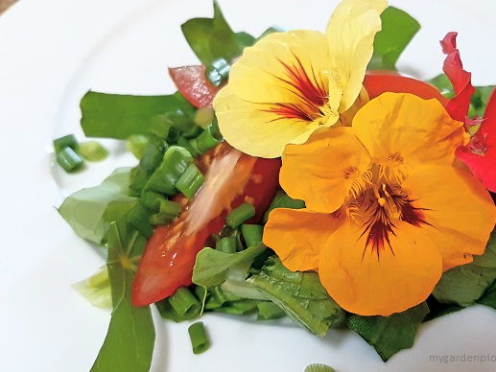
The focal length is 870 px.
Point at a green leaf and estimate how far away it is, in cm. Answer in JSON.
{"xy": [129, 113], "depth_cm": 26.3}
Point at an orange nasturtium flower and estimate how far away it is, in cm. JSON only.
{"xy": [381, 205], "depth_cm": 20.4}
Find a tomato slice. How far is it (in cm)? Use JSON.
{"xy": [203, 220], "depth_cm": 23.2}
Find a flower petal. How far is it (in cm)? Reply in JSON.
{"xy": [379, 269], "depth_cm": 19.8}
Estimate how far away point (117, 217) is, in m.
0.24
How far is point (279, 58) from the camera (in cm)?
21.7
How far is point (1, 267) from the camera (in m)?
0.24
